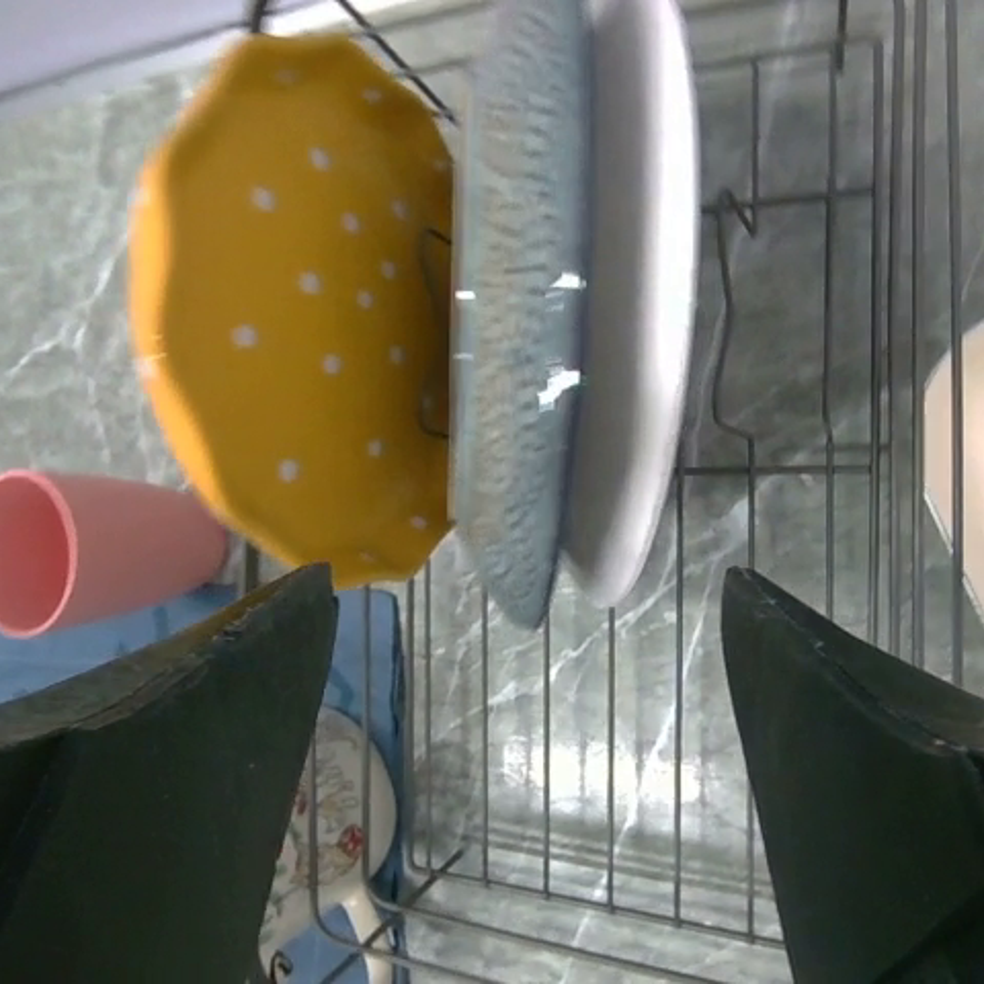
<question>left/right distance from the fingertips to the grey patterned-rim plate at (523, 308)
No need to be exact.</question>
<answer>Centering the tool tip on the grey patterned-rim plate at (523, 308) calls for a sideways translation of 2 mm left.</answer>
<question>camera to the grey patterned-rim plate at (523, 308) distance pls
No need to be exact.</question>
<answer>The grey patterned-rim plate at (523, 308) lies at roughly 181 mm from the camera.</answer>
